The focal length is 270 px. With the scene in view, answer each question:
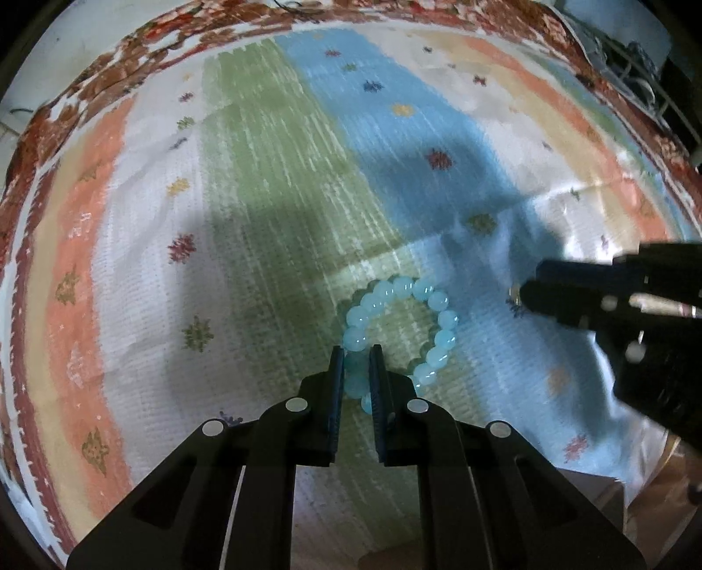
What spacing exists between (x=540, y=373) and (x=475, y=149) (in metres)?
0.177

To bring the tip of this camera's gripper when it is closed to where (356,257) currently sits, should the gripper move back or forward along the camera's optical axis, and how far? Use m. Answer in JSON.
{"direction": "forward", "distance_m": 0.022}

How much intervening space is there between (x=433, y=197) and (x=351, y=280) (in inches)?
3.21

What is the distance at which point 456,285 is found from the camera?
151 mm

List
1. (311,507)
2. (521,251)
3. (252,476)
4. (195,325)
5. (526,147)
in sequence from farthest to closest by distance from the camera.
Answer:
(526,147) > (521,251) > (195,325) > (311,507) > (252,476)

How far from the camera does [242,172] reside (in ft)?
0.558

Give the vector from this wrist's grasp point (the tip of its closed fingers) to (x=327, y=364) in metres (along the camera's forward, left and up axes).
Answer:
(0.004, 0.014, -0.004)

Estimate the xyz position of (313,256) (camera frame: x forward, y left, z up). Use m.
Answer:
(0.153, 0.024, 0.019)

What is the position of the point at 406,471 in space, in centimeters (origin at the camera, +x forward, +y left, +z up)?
(11.9, -2.7, -9.8)

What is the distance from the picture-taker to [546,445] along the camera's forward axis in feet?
0.393

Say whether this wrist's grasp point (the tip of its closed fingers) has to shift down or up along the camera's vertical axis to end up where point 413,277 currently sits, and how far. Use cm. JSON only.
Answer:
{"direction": "up", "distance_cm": 4.2}

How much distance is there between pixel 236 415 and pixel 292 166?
0.532ft

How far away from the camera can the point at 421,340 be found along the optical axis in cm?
14.0

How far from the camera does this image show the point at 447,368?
0.447 feet

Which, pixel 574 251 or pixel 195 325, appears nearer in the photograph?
pixel 195 325

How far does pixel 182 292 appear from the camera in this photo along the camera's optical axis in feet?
0.462

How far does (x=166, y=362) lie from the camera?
0.127 m

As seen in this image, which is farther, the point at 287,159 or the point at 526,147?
the point at 526,147

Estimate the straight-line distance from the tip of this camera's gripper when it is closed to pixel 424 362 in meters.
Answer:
0.038

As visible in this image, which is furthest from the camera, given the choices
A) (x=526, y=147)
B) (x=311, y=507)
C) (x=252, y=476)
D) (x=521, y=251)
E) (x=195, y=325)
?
(x=526, y=147)

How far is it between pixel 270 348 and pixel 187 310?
0.193ft

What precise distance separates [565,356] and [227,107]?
1.158 feet

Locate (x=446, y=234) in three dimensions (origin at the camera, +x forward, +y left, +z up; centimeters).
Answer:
(16.0, -5.7, 3.5)

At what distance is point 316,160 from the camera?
0.572ft

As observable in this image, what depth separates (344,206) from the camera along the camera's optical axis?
163mm

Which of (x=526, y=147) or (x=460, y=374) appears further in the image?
(x=526, y=147)

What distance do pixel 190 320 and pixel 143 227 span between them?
0.092m
